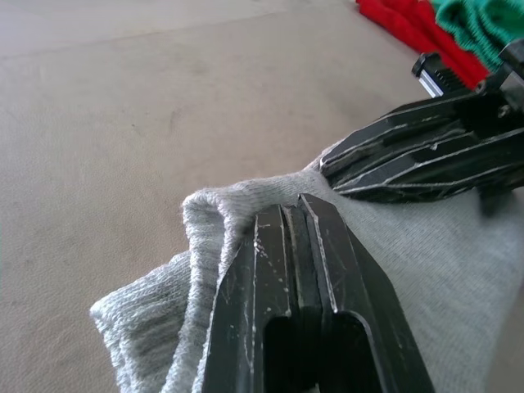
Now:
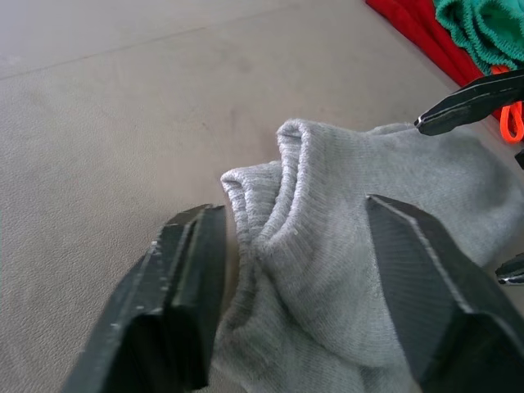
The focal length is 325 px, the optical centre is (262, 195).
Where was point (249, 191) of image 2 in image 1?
moved
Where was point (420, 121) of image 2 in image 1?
moved
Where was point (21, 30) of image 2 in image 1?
out of view
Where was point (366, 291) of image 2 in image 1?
hidden
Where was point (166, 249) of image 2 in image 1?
on the gripper
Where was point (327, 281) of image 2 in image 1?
hidden
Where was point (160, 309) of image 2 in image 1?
on the gripper
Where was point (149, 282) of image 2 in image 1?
on the gripper
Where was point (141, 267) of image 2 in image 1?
on the gripper
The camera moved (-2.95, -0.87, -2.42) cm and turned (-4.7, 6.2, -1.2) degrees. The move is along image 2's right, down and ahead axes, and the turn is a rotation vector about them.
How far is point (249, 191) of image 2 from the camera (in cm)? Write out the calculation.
In image 1: it moved, so can't triangulate
Depth by eye ≈ 11.6 cm
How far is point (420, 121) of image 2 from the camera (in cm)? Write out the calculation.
In image 1: it moved, so can't triangulate
Depth by eye ≈ 16.0 cm
